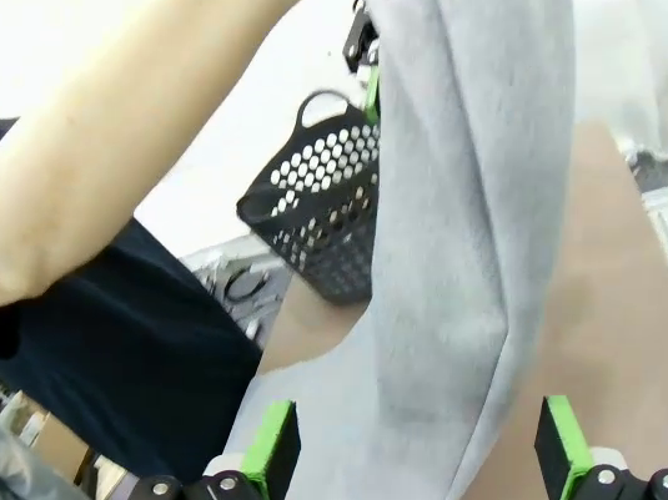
Please compare the spot at (552,370) and the spot at (209,146) and say which is nearer to the camera.
spot at (552,370)
Please compare the spot at (216,289) and the spot at (574,387) and say which is nearer to the camera.
spot at (574,387)
Please compare the spot at (265,153) and the spot at (23,428) and say which is nearer to the camera.
spot at (265,153)
